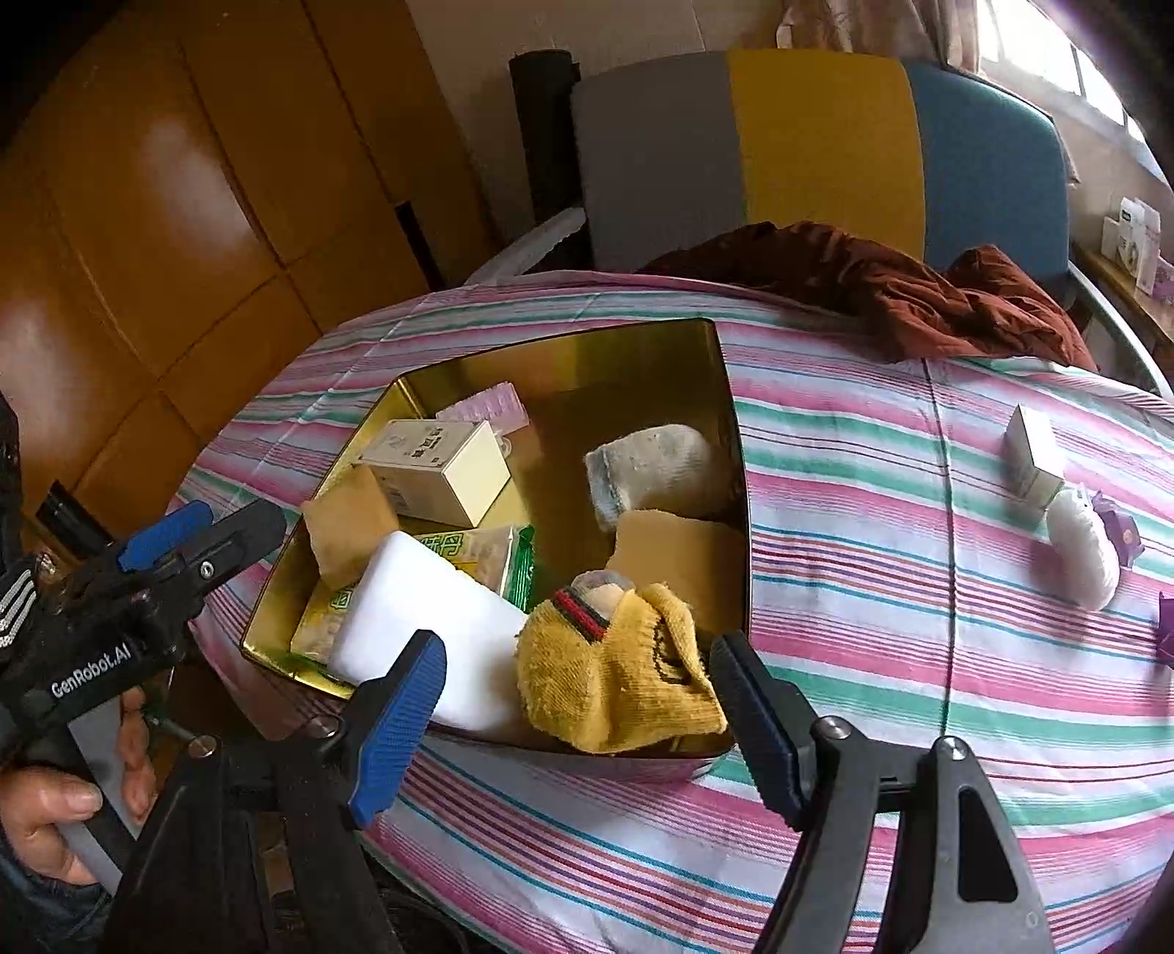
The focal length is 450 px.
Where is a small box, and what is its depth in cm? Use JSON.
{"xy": [442, 472], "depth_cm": 25.6}
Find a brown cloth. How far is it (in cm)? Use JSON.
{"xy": [821, 256], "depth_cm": 33.3}
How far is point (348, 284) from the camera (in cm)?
91.8
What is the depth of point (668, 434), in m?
0.238
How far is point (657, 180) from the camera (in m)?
0.766
